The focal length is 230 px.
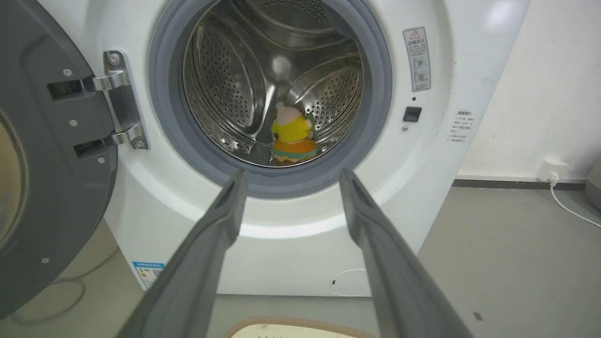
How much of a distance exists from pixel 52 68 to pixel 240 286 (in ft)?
1.620

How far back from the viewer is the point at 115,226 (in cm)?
41.8

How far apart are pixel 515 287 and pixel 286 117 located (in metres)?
0.800

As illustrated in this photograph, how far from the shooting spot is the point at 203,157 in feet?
1.219

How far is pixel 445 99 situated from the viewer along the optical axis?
0.307 meters

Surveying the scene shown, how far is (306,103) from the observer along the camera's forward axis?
67.0 cm

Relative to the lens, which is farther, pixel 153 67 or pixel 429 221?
pixel 429 221

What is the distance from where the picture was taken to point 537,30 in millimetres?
703

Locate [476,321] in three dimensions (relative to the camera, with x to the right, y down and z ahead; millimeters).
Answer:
(434, 383, 533)

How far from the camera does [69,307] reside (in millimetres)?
510

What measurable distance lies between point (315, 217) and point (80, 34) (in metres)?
0.426

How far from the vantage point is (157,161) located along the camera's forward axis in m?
0.371

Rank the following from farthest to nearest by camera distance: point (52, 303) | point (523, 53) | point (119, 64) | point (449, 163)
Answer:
1. point (523, 53)
2. point (52, 303)
3. point (449, 163)
4. point (119, 64)

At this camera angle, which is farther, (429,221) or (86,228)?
(429,221)

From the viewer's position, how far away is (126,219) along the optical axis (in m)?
0.409

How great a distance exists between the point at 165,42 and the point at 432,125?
1.240ft

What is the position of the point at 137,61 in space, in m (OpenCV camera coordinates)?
(-0.212, -0.136, 0.295)

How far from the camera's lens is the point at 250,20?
558mm

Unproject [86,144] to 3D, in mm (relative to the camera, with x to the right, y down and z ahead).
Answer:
(-269, -25, 284)

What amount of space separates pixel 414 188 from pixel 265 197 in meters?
0.253

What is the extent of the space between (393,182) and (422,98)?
0.460ft

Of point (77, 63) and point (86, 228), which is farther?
point (86, 228)

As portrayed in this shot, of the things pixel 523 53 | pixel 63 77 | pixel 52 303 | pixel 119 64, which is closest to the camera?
pixel 63 77
